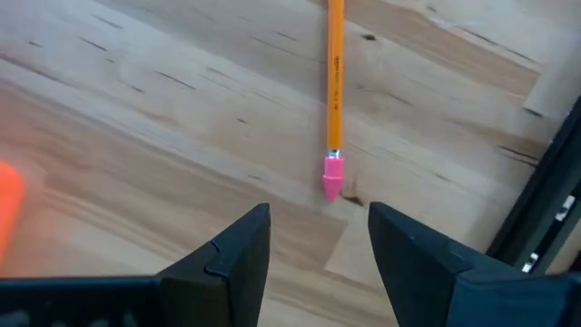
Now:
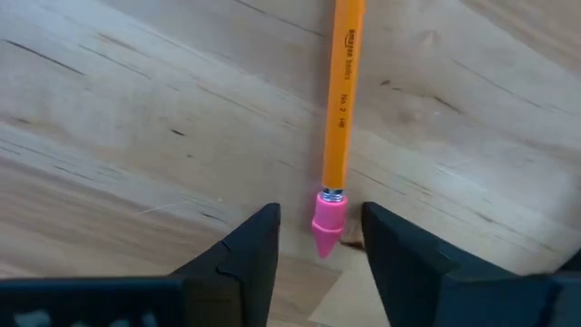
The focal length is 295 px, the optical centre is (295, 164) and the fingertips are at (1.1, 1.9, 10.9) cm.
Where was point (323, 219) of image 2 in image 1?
[329, 170]
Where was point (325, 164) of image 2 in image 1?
[328, 134]
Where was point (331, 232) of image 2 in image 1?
[335, 178]
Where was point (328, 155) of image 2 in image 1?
[329, 128]
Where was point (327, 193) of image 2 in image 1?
[331, 152]
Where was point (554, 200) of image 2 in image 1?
[485, 162]
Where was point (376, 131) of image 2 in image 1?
[358, 117]
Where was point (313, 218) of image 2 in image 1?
[323, 174]
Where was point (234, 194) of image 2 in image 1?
[273, 162]
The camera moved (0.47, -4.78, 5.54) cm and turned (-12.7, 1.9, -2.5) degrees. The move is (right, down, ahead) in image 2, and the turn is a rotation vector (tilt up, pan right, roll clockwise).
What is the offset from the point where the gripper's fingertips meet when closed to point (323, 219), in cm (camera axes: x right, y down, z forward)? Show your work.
Match in image 1: (329, 170)
Lens distortion: small
Without the rotation = (329, 170) rotated by (12.7, -1.9, 2.5) degrees = (321, 105)
Parallax in y = 105 - 219 = -114 px
Pixels from centre = 105 - 164 = -59 px
Depth = (focal length * move down - pixels from centre * move ahead) / parallax = (295 * (-4.78) - (-59) * 5.54) / (-114) = (-1410.1 - (-326.86)) / (-114) = -1083.24 / (-114) = 9.5 cm
Right of the camera = (x - centre x) * depth / focal length = (323 - 295) * 9.5 / 295 = 0.9 cm
Down from the camera = (y - centre y) * depth / focal length = (219 - 164) * 9.5 / 295 = 1.8 cm
From the fingertips = (right, down, depth) - fingertips = (0.9, 1.8, 9.5) - (1.1, 1.9, 10.9) = (-0.2, -0.1, -1.4) cm
Would the fingertips close on that exact spot? yes
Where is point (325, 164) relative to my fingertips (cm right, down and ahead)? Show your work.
Match in image 1: (328, 134)
Lens distortion: small
Without the rotation = (328, 134) rotated by (12.7, -1.9, 2.5) degrees = (322, 67)
Parallax in y = 67 - 164 = -97 px
Pixels from centre = 67 - 164 = -97 px
Depth = (focal length * move down - pixels from centre * move ahead) / parallax = (295 * (-4.78) - (-97) * 5.54) / (-97) = (-1410.1 - (-537.38)) / (-97) = -872.72 / (-97) = 9.0 cm
Right of the camera = (x - centre x) * depth / focal length = (325 - 295) * 9.0 / 295 = 0.9 cm
Down from the camera = (y - centre y) * depth / focal length = (164 - 164) * 9.0 / 295 = 0.0 cm
From the fingertips = (right, down, depth) - fingertips = (0.9, 0.0, 9.0) - (1.1, 1.9, 10.9) = (-0.2, -1.9, -1.9) cm
Would the fingertips close on that exact spot? no
